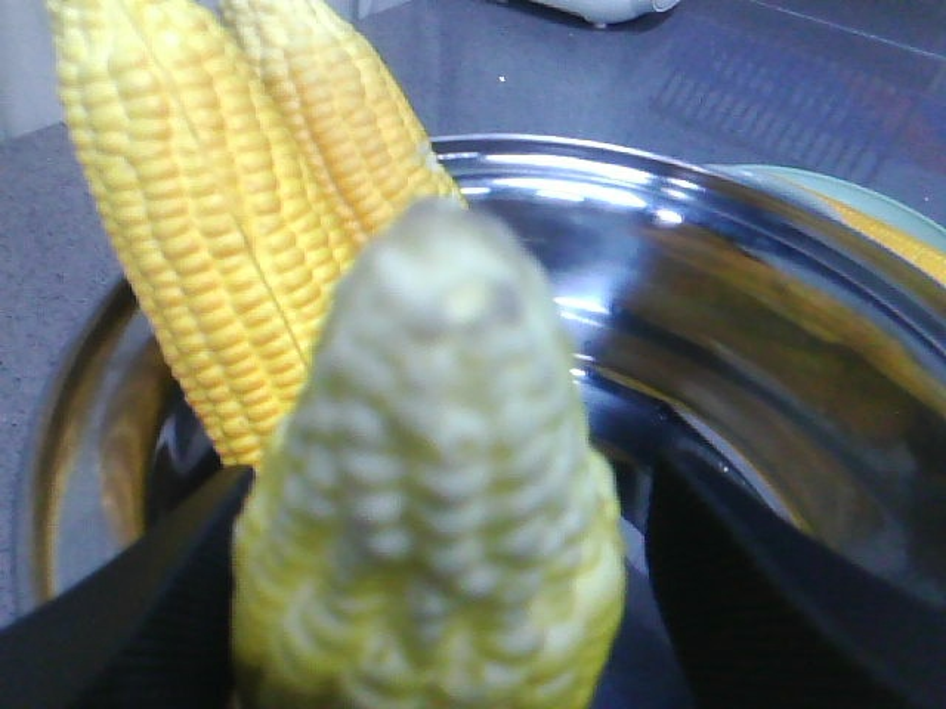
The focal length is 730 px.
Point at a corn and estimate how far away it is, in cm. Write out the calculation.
Location: (231, 242)
Endpoints: (115, 249), (304, 160)
Apparent size = sqrt((304 - 115)**2 + (249 - 160)**2) = 209 px
Physical size ~ 4.4 cm
Distance from the camera = focal length * physical size / apparent size = 730 * 4.4 / 209 = 15.4 cm
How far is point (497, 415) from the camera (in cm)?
7.1
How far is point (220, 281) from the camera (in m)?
0.153
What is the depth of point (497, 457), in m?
0.072
